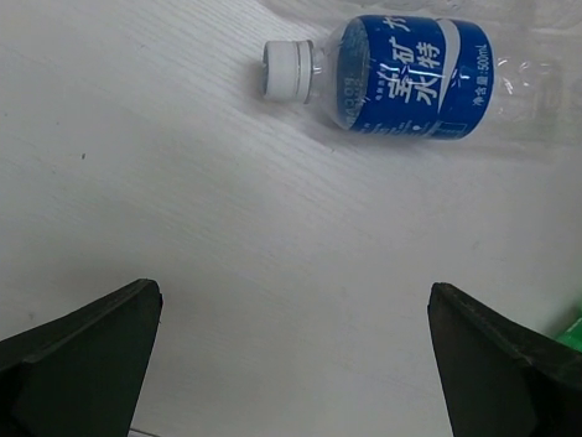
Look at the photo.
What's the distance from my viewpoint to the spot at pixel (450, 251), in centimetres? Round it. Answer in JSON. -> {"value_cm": 33}
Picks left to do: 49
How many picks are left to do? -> There are 49 picks left to do.
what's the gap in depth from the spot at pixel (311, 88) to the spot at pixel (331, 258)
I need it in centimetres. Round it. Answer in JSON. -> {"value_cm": 6}
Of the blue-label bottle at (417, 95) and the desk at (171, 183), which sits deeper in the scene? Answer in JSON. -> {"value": "desk"}
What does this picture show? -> A clear bottle with a blue label and a white cap lies on its side on a pale surface, with two dark gripper fingers in the foreground.
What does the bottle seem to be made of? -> It seems to be made of clear plastic.
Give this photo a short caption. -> Bottle lying on a pale surface
